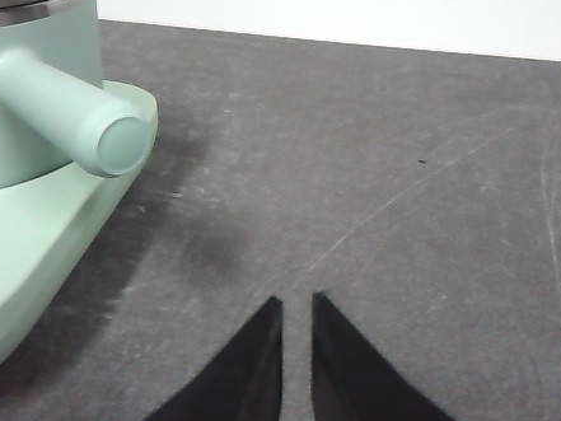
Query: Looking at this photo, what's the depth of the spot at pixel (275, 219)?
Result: roughly 37.8 cm
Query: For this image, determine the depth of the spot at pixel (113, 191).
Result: roughly 31.8 cm
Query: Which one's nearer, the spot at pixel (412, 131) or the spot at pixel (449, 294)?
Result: the spot at pixel (449, 294)
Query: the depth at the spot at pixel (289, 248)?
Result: roughly 35.3 cm
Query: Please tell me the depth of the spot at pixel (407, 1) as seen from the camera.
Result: roughly 66.7 cm
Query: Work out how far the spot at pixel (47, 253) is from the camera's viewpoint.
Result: roughly 25.4 cm
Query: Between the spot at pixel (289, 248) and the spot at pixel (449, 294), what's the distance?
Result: roughly 9.7 cm
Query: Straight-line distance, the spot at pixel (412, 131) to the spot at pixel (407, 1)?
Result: roughly 24.8 cm
